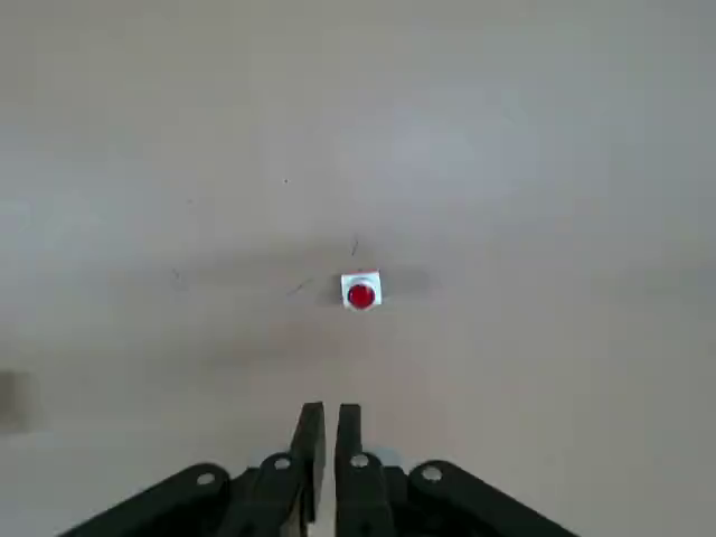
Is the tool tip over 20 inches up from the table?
No
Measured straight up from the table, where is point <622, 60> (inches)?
0.0
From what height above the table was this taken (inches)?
17.9
